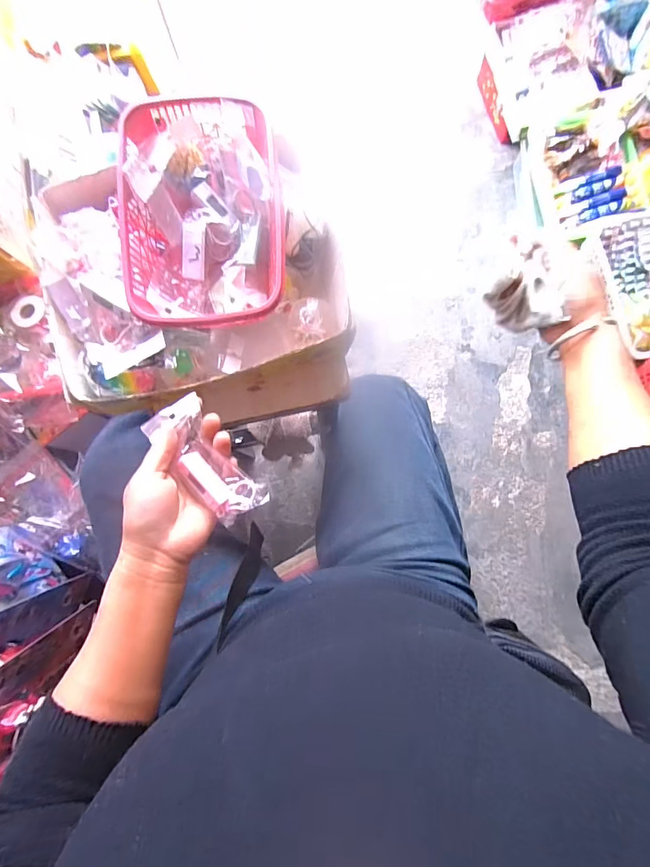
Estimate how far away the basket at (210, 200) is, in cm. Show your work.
Opposite edges: (200, 97), (200, 329)
Actual span ≈ 23.0 cm
Apparent span = 329 − 97 = 232 px
Focal length ≈ 410 px
Depth = focal length × actual span ÷ apparent span = 410 × 23.0 ÷ 232 = 40.6 cm
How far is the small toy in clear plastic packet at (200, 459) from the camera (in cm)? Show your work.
Opposite edges: (166, 407), (246, 513)
Actual span ≈ 11.9 cm
Apparent span = √((246 − 166)² + (513 − 407)²) = 133 px
Depth = focal length × actual span ÷ apparent span = 410 × 11.9 ÷ 133 = 36.7 cm
